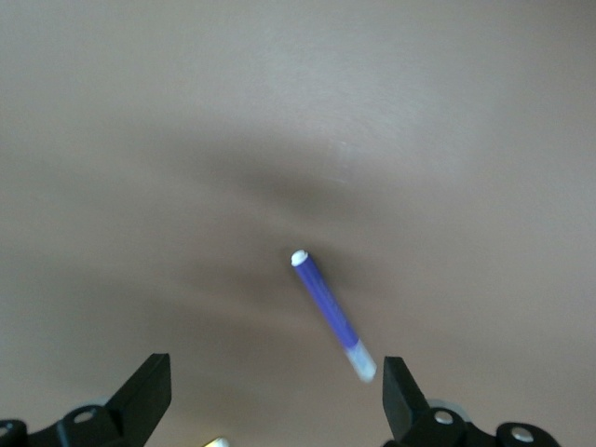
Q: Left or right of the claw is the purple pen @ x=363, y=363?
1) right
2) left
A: 1) right
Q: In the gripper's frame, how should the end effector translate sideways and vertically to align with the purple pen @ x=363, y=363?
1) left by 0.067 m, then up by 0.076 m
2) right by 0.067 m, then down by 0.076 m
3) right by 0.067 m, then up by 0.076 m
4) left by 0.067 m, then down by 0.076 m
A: 2) right by 0.067 m, then down by 0.076 m
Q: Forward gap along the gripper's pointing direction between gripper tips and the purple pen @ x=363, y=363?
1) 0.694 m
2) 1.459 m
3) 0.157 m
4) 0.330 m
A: 3) 0.157 m
